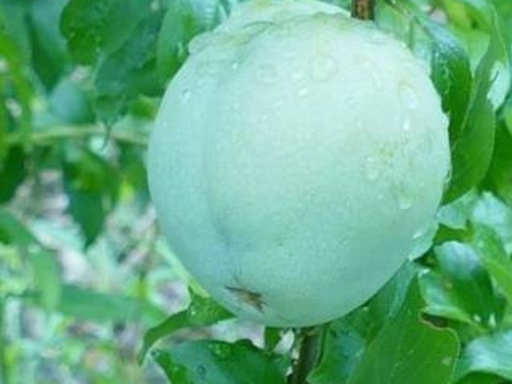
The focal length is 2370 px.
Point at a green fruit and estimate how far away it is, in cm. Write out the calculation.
Position in the image: (296, 161)
Edges: (267, 322), (325, 4)
Size in the image = √((325 − 267)² + (322 − 4)²) = 323 px
True size ≈ 5.2 cm
Distance from the camera = focal length × true size ÷ size in the image = 2370 × 5.2 ÷ 323 = 38.2 cm
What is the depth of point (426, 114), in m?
0.387
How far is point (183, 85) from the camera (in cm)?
39.3
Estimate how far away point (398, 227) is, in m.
0.385
